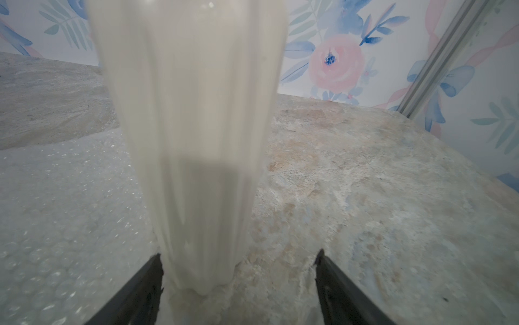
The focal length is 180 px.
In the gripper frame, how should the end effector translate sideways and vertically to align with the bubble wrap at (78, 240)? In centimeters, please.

Left 13.3 cm and down 2.5 cm.

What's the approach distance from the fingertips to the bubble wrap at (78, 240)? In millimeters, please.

Approx. 37 mm.

